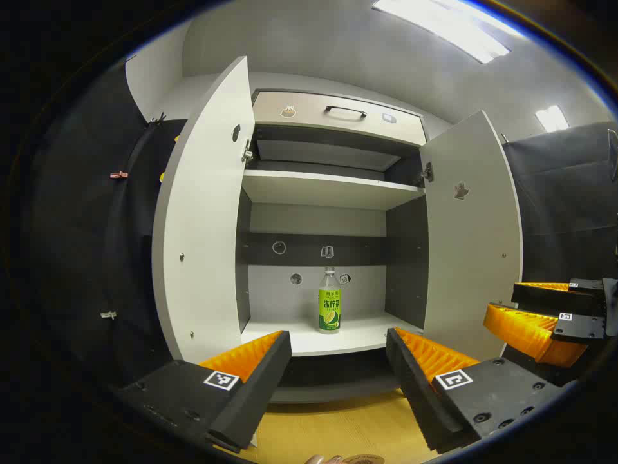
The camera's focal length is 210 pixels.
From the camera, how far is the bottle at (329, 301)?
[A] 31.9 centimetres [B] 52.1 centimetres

B

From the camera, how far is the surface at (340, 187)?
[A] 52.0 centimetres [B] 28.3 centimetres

A

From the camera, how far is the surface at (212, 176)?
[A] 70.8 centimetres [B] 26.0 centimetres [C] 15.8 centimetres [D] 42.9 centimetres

B

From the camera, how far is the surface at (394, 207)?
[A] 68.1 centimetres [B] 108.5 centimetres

A

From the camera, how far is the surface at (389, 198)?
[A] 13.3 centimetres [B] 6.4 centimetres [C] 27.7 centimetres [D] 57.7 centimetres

D

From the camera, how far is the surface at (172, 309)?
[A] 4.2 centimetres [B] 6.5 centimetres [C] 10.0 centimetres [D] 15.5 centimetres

D

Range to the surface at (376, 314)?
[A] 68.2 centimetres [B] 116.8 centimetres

A

